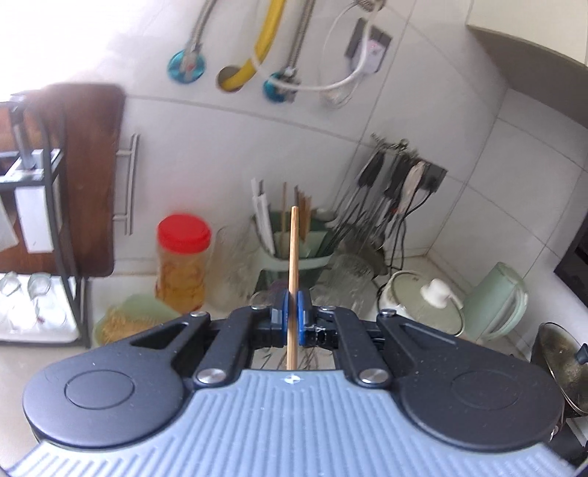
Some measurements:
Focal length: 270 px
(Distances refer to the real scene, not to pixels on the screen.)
<question>So how far is pixel (382, 425) from pixel (444, 26)?</question>
<answer>0.784 m</answer>
<question>Along the viewing direction, how far away is pixel (382, 425)?</question>
<answer>0.045 m</answer>
<question>Farther one, pixel (359, 132) or pixel (265, 50)?</question>
<answer>Pixel (359, 132)</answer>
<question>Range to pixel (444, 26)?</question>
<answer>0.463 m</answer>
<question>Which is nearest the camera out of pixel (430, 259) and pixel (340, 384)?</question>
<answer>Pixel (340, 384)</answer>
<question>how far is pixel (265, 50) from pixel (340, 384) in real life</question>
<answer>0.391 m</answer>
